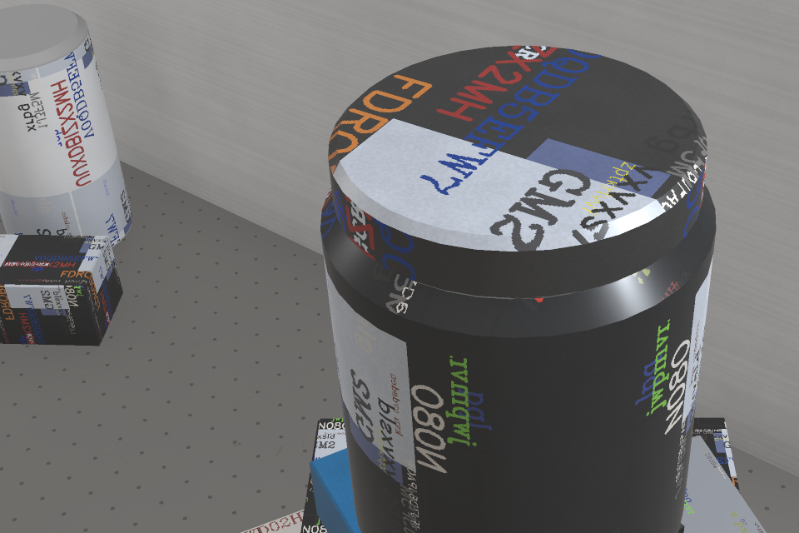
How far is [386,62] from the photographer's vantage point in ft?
1.774

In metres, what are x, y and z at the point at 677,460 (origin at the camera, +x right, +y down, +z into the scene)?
(0.063, 0.044, 0.282)

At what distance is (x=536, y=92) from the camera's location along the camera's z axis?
269mm

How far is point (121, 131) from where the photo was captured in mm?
716

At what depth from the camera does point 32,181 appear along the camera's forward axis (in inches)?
24.26

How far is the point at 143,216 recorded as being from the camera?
2.250 ft

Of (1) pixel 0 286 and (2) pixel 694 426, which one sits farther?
(1) pixel 0 286

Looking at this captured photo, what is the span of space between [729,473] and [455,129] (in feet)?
0.751

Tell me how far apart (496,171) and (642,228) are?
0.032 metres

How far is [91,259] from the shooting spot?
1.949 feet

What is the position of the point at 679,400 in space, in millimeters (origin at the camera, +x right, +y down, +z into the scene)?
(61, 29, 269)

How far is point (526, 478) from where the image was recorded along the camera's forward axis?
0.854 ft

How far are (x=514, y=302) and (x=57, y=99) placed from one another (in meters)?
0.412

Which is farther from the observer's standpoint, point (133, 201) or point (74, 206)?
point (133, 201)

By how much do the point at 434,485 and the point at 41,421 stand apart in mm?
338

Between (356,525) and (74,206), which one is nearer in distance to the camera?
(356,525)

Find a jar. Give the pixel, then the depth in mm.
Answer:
(518, 293), 234 mm

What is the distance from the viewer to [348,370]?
0.274 m
